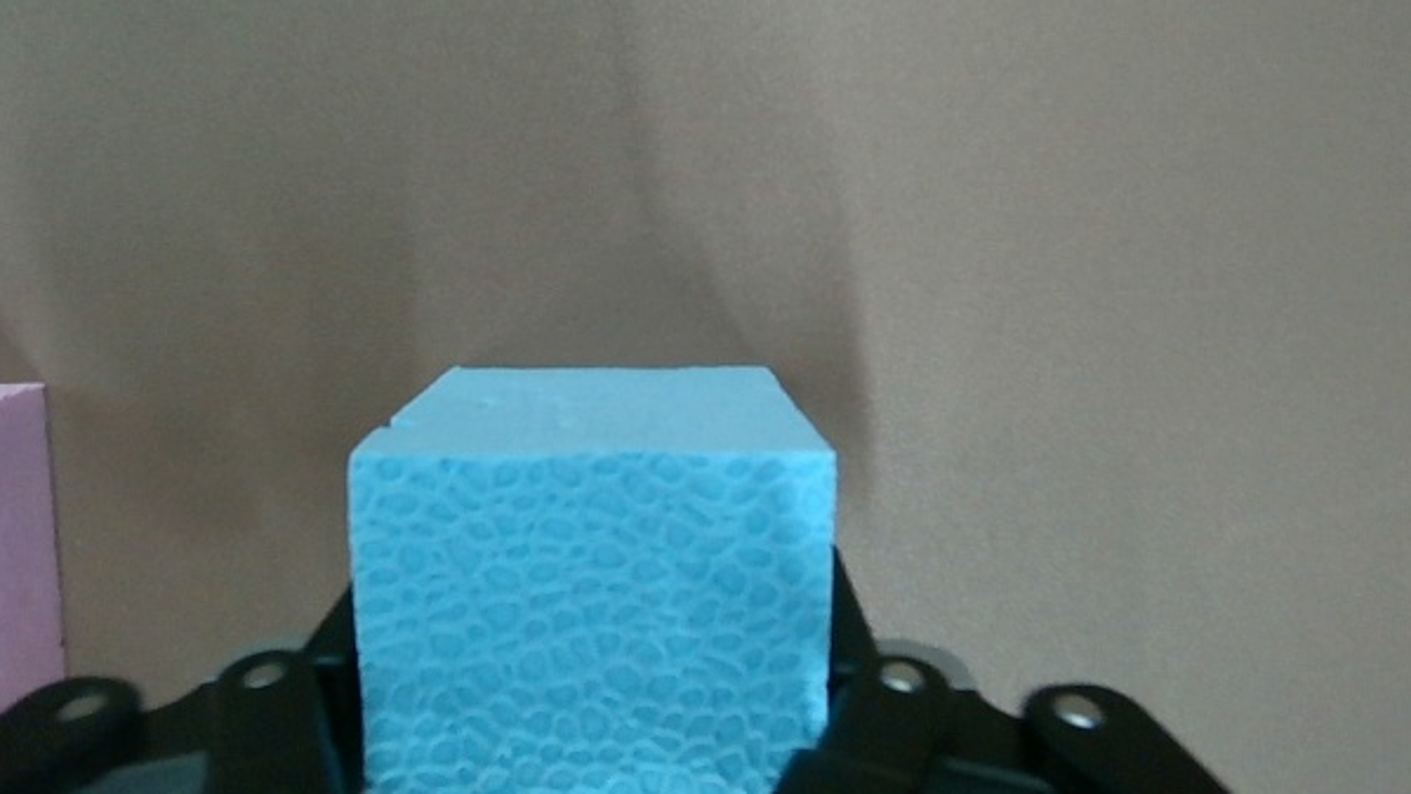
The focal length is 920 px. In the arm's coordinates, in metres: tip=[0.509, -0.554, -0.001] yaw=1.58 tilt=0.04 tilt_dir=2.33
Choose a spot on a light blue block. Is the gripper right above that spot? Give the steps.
Light blue block: at (587, 601)
Where the gripper would land: (607, 617)
Offset right in the image: about 0.000 m
Offset up in the image: about 0.025 m
Image right, in the arm's axes = (cos(yaw), sin(yaw)) = (cos(1.58), sin(1.58)) = (-0.009, 1.000)
Image up, in the arm's axes = (-sin(yaw), cos(yaw)) = (-1.000, -0.009)
Move = offset right * image right + offset up * image up = 0.000 * (-0.009, 1.000) + 0.025 * (-1.000, -0.009) = (-0.025, 0.000) m
Target = tip + move = (0.509, -0.554) + (-0.025, 0.000) = (0.484, -0.554) m
Length of the move = sqrt((-0.025)^2 + 0.000^2) = 0.025 m
Lined up (within 0.02 m)? 0.025 >= 0.02, so no
